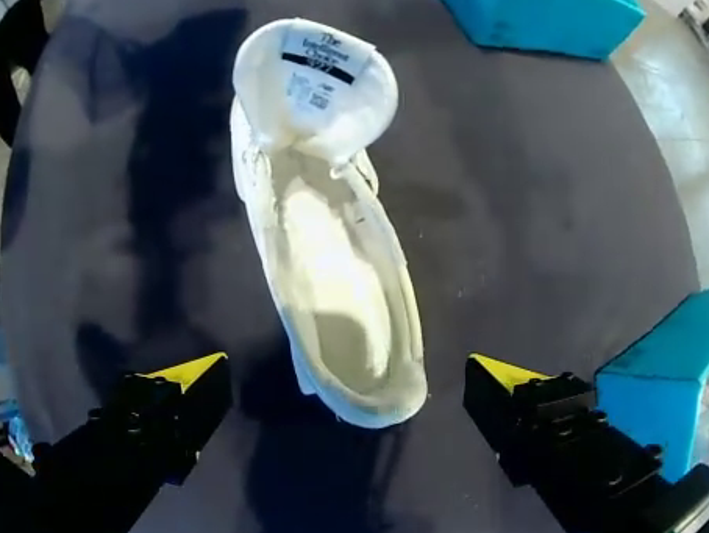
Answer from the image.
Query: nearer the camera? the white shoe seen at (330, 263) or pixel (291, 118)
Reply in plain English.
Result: Out of the white shoe seen at (330, 263) and pixel (291, 118), closest to the camera is pixel (291, 118).
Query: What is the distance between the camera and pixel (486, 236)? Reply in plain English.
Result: From the lens, pixel (486, 236) is about 283 millimeters away.
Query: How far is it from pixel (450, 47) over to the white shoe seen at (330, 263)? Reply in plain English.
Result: The real-world distance between pixel (450, 47) and the white shoe seen at (330, 263) is approximately 296 millimeters.
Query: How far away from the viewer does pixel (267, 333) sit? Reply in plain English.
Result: Along the camera's viewing axis, pixel (267, 333) is 252 millimeters out.
